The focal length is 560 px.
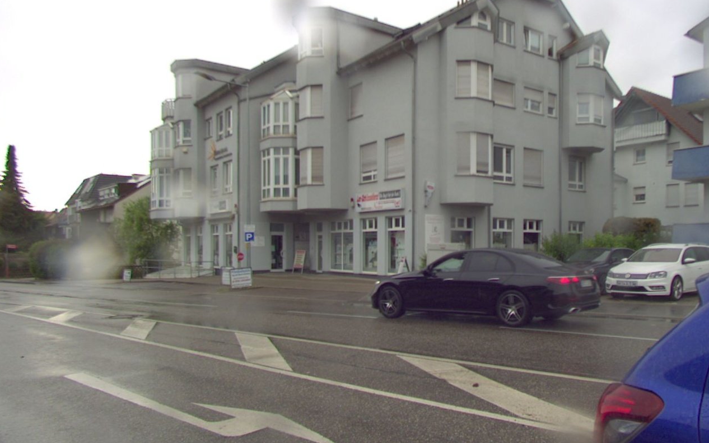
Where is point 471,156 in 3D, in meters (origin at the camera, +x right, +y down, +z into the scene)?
(4.68, -2.52, 22.00)

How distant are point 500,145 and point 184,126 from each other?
19585 millimetres

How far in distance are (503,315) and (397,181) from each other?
13.5m

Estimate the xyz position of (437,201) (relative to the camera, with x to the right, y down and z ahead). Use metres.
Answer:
(3.38, -0.76, 22.42)

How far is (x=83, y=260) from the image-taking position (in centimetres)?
4556

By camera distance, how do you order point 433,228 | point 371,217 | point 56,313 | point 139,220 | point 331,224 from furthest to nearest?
point 139,220 → point 331,224 → point 371,217 → point 433,228 → point 56,313

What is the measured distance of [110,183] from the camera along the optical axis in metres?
76.1

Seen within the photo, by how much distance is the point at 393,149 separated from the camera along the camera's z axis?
77.0 ft

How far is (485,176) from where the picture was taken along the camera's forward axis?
22238 mm

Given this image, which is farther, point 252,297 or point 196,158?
point 196,158

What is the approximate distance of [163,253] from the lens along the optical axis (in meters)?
42.8

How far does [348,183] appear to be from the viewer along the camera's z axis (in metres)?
26.3

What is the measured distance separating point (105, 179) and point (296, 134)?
57080 mm

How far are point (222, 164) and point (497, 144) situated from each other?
15229 mm

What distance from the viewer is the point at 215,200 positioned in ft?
107

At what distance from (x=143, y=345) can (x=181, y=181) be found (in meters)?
25.9

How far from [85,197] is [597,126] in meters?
66.4

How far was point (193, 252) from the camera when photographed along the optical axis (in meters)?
35.8

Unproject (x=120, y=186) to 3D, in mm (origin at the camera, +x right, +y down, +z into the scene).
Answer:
(-24862, -3538, 62739)

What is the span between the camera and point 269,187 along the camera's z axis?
29509 mm

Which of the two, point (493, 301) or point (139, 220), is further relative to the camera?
point (139, 220)

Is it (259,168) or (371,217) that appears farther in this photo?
(259,168)

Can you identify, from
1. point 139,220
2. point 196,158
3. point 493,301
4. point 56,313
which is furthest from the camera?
point 139,220
